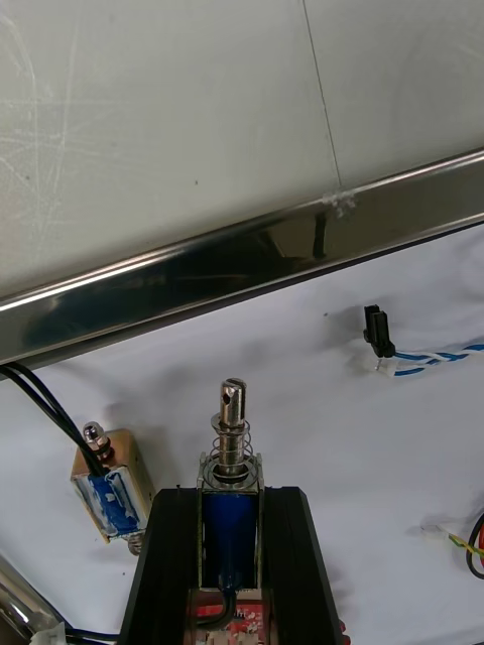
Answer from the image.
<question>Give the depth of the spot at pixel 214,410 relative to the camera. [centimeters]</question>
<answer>11.5</answer>
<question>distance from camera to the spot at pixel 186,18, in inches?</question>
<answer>3.1</answer>
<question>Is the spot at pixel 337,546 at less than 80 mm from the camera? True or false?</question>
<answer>false</answer>
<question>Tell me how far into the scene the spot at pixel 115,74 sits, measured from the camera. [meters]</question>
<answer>0.081</answer>
